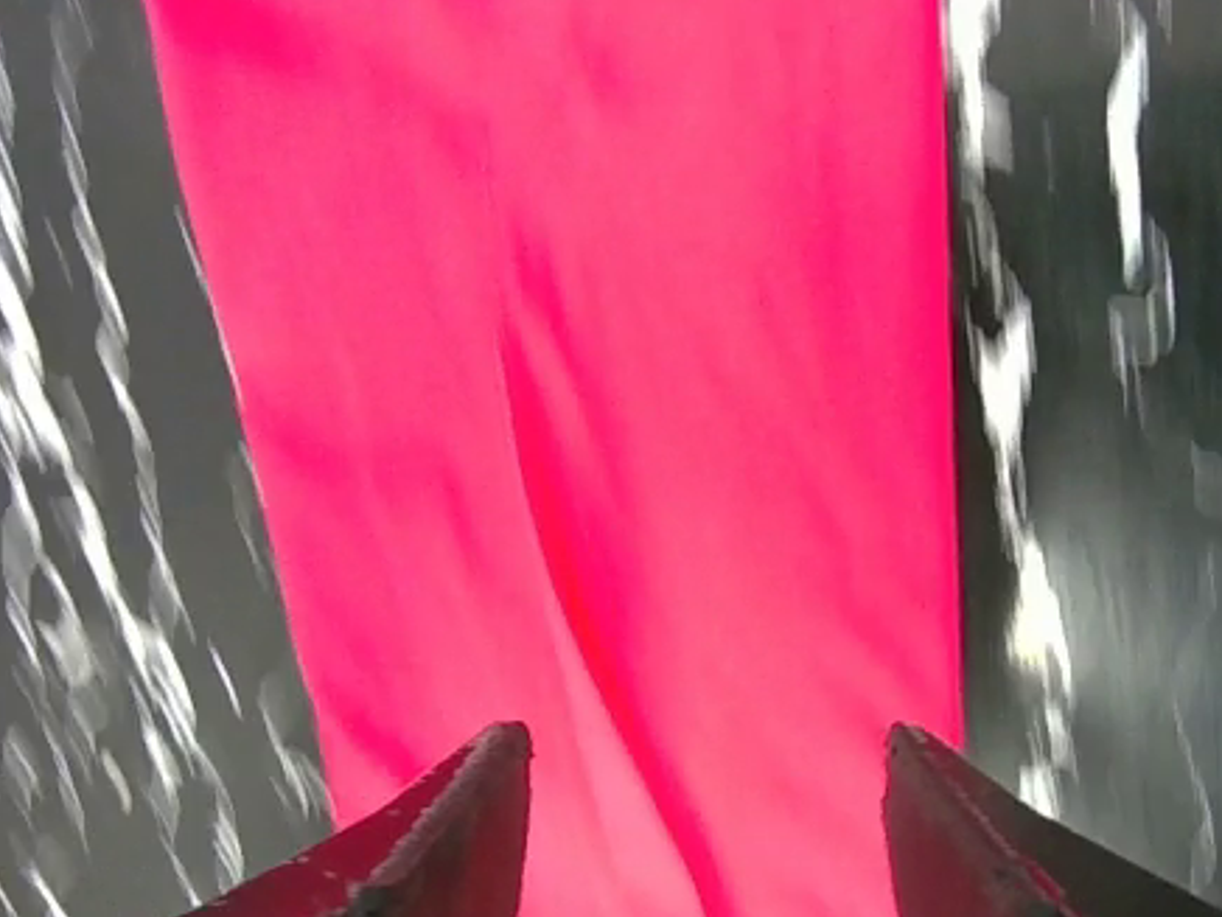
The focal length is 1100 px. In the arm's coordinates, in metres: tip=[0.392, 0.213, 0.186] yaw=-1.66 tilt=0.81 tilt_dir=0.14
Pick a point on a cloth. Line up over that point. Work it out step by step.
Cloth: at (573, 217)
Spot straight below the gripper: (844, 627)
Offset right in the picture ≈ -0.077 m
Offset up in the picture ≈ 0.118 m
Picture right, in the arm's axes = (cos(yaw), sin(yaw)) = (cos(-1.66), sin(-1.66)) = (-0.089, -0.996)
Picture up, in the arm's axes = (-sin(yaw), cos(yaw)) = (0.996, -0.089)
Move = offset right × picture right + offset up × picture up = -0.077 × (-0.089, -0.996) + 0.118 × (0.996, -0.089) = (0.124, 0.066) m
New position = tip + move = (0.392, 0.213) + (0.124, 0.066) = (0.516, 0.279) m
Distance to move = √(0.124² + 0.066²) = 0.140 m
Lined up before moving (within 0.02 m)? 0.140 ≥ 0.02, so no
